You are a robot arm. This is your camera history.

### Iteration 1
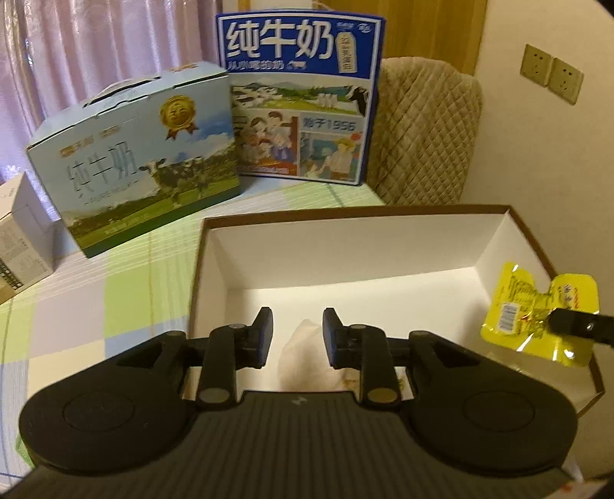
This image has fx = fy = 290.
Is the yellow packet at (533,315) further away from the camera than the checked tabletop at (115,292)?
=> No.
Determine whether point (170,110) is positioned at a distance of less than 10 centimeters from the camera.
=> No.
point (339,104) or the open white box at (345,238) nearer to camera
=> The open white box at (345,238).
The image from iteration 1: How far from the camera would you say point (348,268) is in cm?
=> About 31.8 centimeters.
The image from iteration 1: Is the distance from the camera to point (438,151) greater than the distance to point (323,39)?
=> Yes.

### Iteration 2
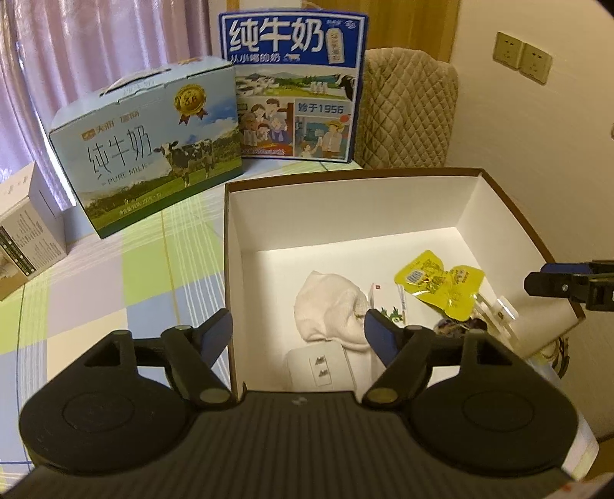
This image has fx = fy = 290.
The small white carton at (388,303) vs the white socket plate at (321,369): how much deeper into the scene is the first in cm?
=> About 5.0 centimeters.
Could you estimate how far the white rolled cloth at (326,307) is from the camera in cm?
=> About 28.5 centimeters.
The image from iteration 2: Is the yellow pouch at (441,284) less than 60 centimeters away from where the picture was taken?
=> Yes.
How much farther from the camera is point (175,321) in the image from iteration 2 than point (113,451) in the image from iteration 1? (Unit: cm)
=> 27.2 centimeters.
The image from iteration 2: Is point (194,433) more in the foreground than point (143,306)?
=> Yes.
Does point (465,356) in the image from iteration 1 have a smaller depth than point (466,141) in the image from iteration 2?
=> Yes.
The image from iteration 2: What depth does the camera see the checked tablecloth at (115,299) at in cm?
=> About 31.9 centimeters.
